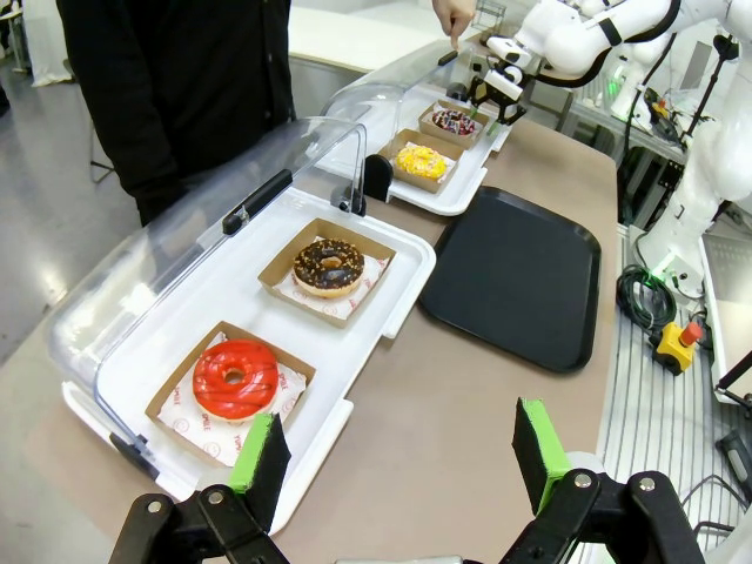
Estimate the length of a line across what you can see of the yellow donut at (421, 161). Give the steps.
Actual size ≈ 8.7 cm
Edges: (397, 155), (445, 167)
Size in the image = √((445 - 397)² + (167 - 155)²) = 49 px
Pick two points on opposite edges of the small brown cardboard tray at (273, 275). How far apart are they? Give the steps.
Actual size ≈ 13.2 cm
Edges: (284, 248), (372, 291)
Size in the image = √((372 - 284)² + (291 - 248)²) = 98 px
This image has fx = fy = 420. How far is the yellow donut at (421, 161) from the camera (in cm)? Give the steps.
Distance from the camera = focal length × actual size / size in the image = 420 × 8.7 / 49 = 74.6 cm
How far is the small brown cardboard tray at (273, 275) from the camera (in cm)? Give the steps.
Distance from the camera = focal length × actual size / size in the image = 420 × 13.2 / 98 = 56.6 cm
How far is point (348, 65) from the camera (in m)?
1.025
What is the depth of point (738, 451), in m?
0.515
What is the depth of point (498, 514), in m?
0.392
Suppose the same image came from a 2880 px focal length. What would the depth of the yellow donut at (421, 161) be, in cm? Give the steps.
Distance from the camera = focal length × actual size / size in the image = 2880 × 8.7 / 49 = 511.3 cm
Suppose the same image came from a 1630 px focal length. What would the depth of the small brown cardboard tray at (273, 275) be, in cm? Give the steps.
Distance from the camera = focal length × actual size / size in the image = 1630 × 13.2 / 98 = 219.6 cm
